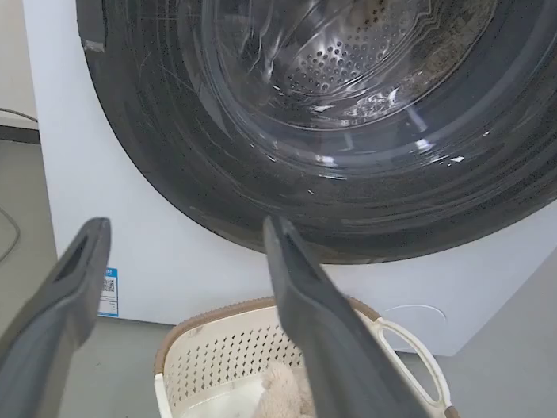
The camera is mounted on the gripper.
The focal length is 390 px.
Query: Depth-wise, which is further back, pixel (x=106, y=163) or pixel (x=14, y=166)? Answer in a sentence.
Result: Pixel (x=14, y=166) sits farther back.
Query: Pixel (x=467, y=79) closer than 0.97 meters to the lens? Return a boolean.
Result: True
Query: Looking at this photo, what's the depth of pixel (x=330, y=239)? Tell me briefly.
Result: Approximately 0.450 meters.
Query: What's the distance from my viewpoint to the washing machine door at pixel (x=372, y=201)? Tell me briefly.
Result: Maybe 0.438 meters.
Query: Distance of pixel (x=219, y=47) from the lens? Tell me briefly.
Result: Somewhere near 0.357 meters.
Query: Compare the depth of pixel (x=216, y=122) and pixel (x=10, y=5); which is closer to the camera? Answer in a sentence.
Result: The closer one is pixel (x=216, y=122).
